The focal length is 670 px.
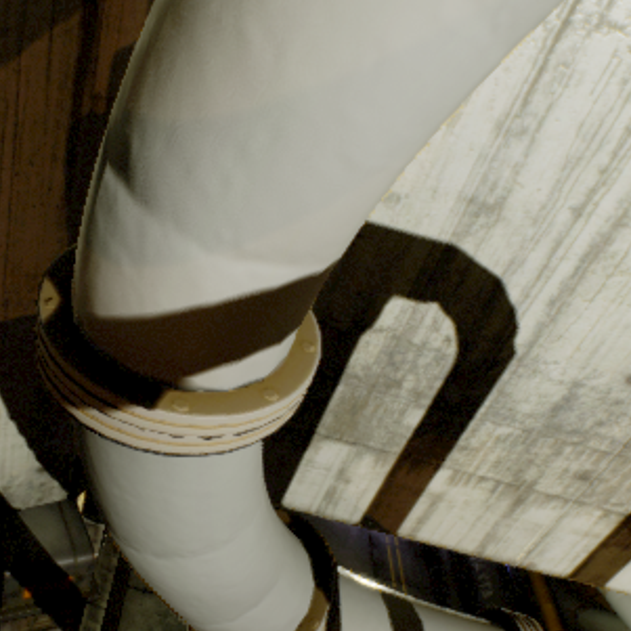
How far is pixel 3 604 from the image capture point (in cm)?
279

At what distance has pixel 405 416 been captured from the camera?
2.84 meters

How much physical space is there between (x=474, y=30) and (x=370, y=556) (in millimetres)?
13005

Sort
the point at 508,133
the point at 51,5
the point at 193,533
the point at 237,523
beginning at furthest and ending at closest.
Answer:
the point at 508,133
the point at 51,5
the point at 237,523
the point at 193,533

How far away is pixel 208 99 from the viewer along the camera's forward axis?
1.01 m

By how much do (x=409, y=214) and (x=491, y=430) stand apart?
1.02 m

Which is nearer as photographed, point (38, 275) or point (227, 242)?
point (227, 242)

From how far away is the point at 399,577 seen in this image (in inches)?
503

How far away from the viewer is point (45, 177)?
2174 mm

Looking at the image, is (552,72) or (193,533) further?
(552,72)

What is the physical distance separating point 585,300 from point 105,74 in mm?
1795

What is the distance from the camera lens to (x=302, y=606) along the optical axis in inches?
91.2

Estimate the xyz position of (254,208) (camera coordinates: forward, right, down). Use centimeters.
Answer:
(108, -10, -16)

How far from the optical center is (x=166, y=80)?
1.04 m

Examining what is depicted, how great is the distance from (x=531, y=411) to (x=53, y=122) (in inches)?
82.0

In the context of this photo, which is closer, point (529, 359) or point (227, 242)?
point (227, 242)

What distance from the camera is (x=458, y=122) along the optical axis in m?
2.27

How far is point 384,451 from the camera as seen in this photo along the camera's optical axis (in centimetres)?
293

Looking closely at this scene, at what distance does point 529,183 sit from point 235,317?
146cm

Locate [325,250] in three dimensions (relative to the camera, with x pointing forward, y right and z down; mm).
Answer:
(1218, 8, -106)

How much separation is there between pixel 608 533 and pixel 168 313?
273 centimetres

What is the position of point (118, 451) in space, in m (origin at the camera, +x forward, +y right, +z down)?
(1.45, -0.45, 0.31)

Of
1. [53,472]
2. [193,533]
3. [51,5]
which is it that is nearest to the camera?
[193,533]
